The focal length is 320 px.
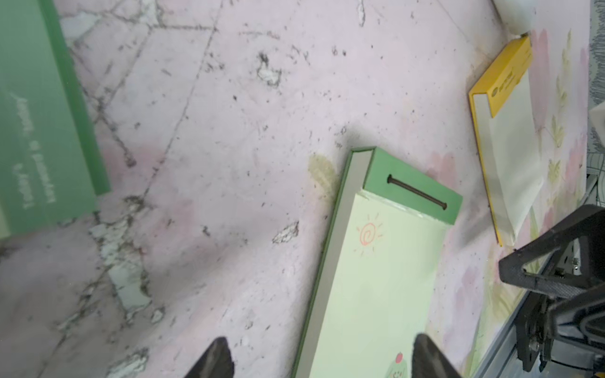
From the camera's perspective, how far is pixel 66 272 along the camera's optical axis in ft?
0.309

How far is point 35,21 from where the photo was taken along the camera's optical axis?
7.4cm

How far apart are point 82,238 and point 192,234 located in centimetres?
3.1

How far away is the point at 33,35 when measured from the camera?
0.242 ft

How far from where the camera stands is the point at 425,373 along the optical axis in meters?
0.083

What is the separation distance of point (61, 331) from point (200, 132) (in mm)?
67

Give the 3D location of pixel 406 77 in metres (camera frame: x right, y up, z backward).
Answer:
(0.061, 0.061, -0.179)

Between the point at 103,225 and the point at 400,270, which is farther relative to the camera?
the point at 400,270

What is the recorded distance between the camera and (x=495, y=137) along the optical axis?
0.235 meters

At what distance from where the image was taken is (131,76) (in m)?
0.098

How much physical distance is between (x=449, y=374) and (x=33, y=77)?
0.385 feet

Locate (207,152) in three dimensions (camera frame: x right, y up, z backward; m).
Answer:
(-0.033, 0.012, -0.114)

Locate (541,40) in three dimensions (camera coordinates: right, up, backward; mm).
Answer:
(252, 147, -314)

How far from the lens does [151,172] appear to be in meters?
0.105

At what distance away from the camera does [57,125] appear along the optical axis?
7.8 centimetres

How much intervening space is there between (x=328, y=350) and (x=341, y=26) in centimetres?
14.0

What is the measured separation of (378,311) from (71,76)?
0.156 metres

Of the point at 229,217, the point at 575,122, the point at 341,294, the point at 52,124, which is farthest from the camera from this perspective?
the point at 575,122

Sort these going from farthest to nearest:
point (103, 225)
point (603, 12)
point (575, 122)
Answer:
point (603, 12)
point (575, 122)
point (103, 225)

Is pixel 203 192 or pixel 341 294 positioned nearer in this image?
pixel 203 192

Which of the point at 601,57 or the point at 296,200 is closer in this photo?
the point at 296,200

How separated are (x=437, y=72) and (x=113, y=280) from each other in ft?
0.656

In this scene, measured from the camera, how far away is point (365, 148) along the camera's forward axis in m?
0.158
